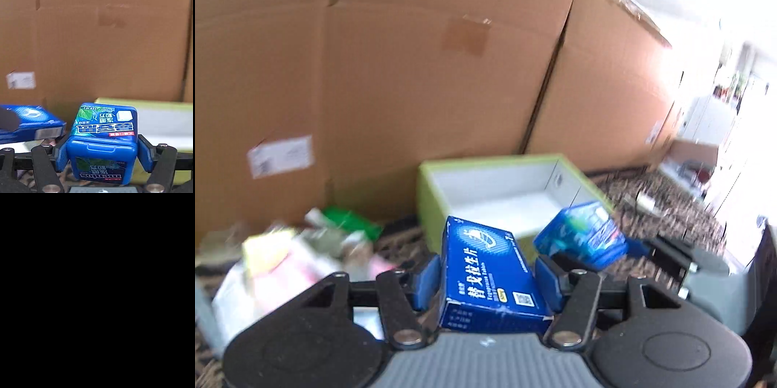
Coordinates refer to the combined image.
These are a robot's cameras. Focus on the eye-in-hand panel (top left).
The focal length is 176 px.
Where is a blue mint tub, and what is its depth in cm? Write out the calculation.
Location: (104, 141)
Edge pixels: (68, 140), (137, 146)
Span in the image = sqrt((137 - 68)^2 + (146 - 140)^2) = 69 px
Real span ≈ 4.5 cm
Distance from the camera = focal length * real span / span in the image = 176 * 4.5 / 69 = 11.5 cm
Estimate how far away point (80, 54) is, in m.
0.38
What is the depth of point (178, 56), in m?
0.36
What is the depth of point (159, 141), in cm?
40.1
